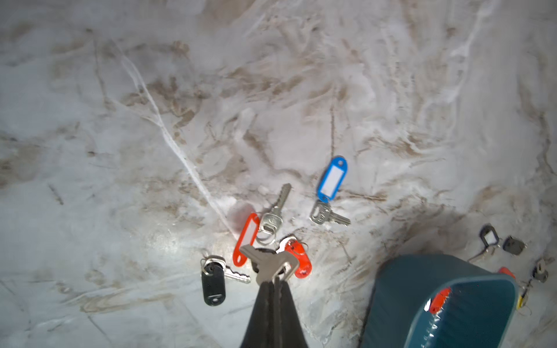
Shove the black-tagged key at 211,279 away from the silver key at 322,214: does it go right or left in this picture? left
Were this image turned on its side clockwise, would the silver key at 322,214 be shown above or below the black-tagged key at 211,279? below
